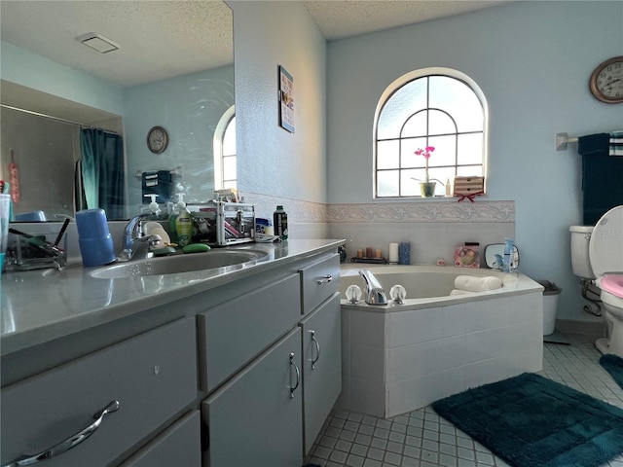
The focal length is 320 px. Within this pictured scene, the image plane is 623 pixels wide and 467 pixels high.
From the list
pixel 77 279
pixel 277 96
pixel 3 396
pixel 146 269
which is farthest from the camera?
pixel 277 96

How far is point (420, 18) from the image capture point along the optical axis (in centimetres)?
268

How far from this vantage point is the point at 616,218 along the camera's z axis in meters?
2.13

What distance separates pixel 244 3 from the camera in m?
1.67

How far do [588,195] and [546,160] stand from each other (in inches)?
15.1

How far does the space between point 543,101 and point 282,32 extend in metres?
2.06

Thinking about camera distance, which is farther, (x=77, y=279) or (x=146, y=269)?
(x=146, y=269)

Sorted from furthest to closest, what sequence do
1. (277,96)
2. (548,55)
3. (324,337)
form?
1. (548,55)
2. (277,96)
3. (324,337)

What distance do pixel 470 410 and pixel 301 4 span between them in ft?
9.43

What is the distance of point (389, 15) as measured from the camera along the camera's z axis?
2.61m

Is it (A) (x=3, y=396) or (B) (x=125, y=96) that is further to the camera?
(B) (x=125, y=96)

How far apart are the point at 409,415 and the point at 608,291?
58.7 inches

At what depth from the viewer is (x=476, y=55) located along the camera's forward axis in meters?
2.63

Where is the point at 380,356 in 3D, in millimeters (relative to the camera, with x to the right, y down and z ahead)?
(327, 587, 1516)

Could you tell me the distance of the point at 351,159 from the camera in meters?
3.00

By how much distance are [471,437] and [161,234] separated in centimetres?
154

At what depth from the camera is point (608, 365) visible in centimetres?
194

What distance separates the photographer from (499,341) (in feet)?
5.88

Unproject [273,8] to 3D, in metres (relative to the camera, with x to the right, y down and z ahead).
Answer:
(-0.24, -1.41, 1.99)

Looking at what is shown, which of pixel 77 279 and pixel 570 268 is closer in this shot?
pixel 77 279

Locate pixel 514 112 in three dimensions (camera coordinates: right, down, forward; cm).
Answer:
(163, -97, 255)

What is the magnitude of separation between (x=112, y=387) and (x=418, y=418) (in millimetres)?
1492

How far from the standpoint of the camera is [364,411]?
1.56 metres
